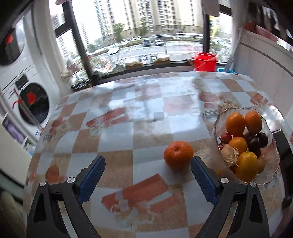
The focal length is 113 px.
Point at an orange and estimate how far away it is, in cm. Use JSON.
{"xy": [178, 154], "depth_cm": 13.3}
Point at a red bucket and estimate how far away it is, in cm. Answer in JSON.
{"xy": [205, 61], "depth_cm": 104.5}
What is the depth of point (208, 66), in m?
1.07
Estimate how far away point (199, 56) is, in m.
1.10
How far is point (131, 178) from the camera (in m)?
0.15
